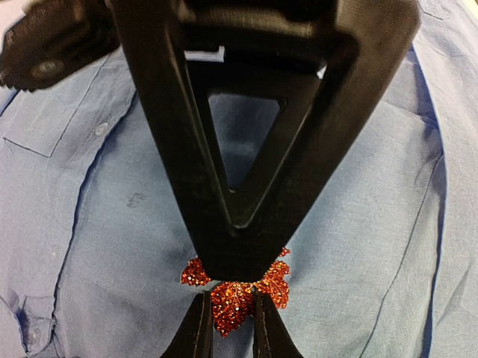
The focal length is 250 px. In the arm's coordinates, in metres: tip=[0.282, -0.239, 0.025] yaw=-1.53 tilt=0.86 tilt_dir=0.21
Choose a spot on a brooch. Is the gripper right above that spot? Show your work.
Brooch: at (233, 298)
Spot straight below the gripper: (235, 303)
Error right in the image ≈ 0.003 m
Error up in the image ≈ 0.004 m
Image right, in the arm's axes = (cos(yaw), sin(yaw)) = (cos(-1.53), sin(-1.53)) = (0.041, -0.999)
Image up, in the arm's axes = (-sin(yaw), cos(yaw)) = (0.999, 0.041)
Move = error right × image right + error up × image up = 0.003 × (0.041, -0.999) + 0.004 × (0.999, 0.041) = (0.004, -0.003) m
New position = tip + move = (0.282, -0.239) + (0.004, -0.003) = (0.286, -0.242) m
Distance to move = √(0.004² + (-0.003)²) = 0.005 m
Lined up (within 0.02 m)? 0.005 < 0.02, so yes
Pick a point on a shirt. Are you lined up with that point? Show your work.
Shirt: at (358, 224)
Spot straight below the gripper: (235, 303)
Error right in the image ≈ 0.056 m
Error up in the image ≈ 0.032 m
Image right, in the arm's axes = (cos(yaw), sin(yaw)) = (cos(-1.53), sin(-1.53)) = (0.041, -0.999)
Image up, in the arm's axes = (-sin(yaw), cos(yaw)) = (0.999, 0.041)
Move = error right × image right + error up × image up = 0.056 × (0.041, -0.999) + 0.032 × (0.999, 0.041) = (0.034, -0.055) m
New position = tip + move = (0.282, -0.239) + (0.034, -0.055) = (0.316, -0.294) m
Distance to move = √(0.034² + (-0.055)²) = 0.065 m
Lined up (within 0.02 m)? 0.065 ≥ 0.02, so no
